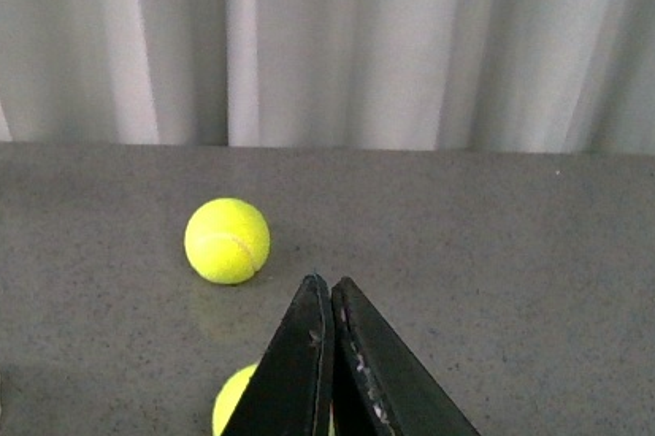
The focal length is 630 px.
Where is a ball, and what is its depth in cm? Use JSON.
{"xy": [227, 230], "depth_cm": 47.9}
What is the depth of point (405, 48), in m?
0.652
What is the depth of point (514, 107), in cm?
71.2
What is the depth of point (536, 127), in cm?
70.8
